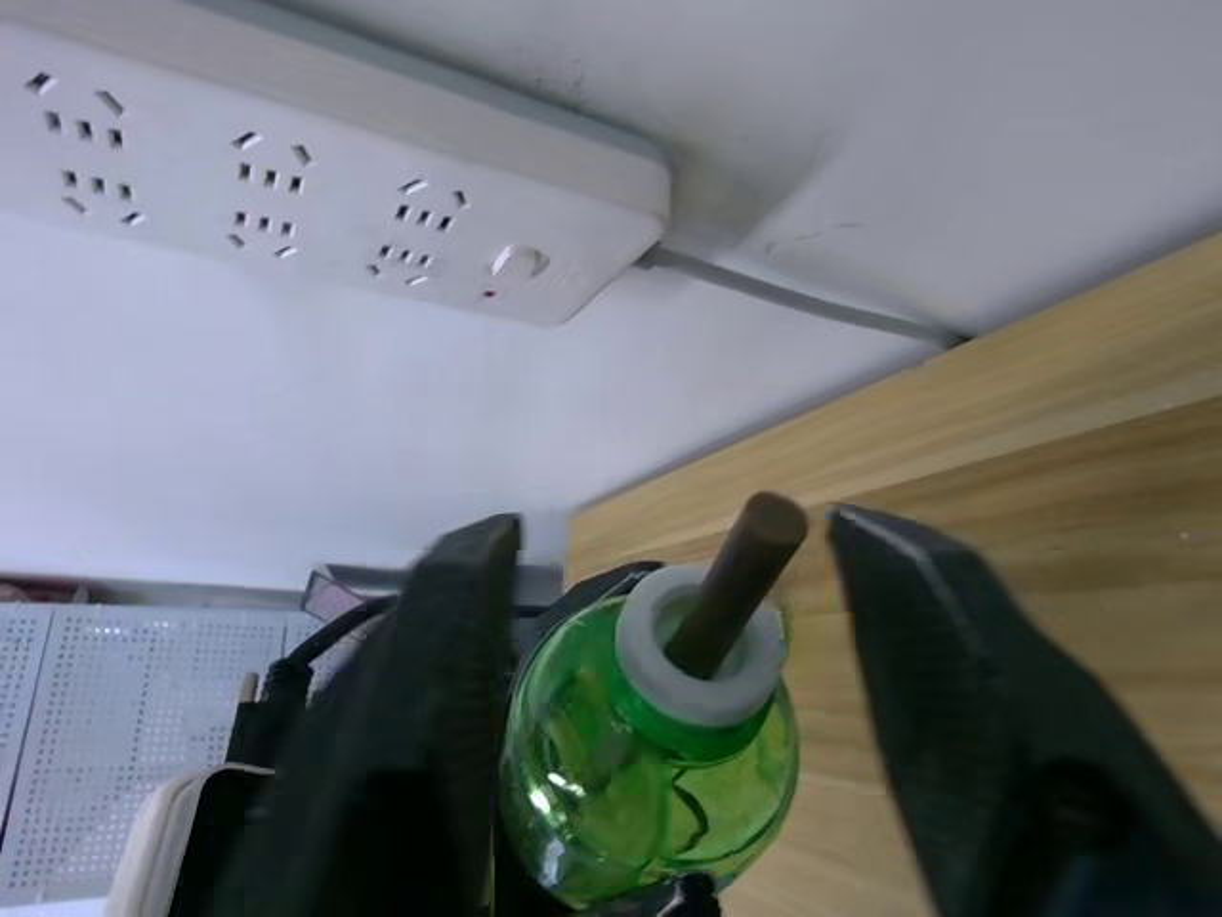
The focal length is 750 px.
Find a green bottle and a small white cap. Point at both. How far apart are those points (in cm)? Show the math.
Green bottle: pixel (646, 772), depth ~ 9.0 cm
Small white cap: pixel (718, 702), depth ~ 8.4 cm
Difference in the image plane ~ 1.3 cm
Depth difference = 9.0 - 8.4 = 0.6 cm
Distance = sqrt(difference in the image plane**2 + depth difference**2) = sqrt(1.3**2 + 0.6**2) = 1.4 cm
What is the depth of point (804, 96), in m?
0.206
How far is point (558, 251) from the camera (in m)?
0.228
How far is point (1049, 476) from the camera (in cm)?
29.2
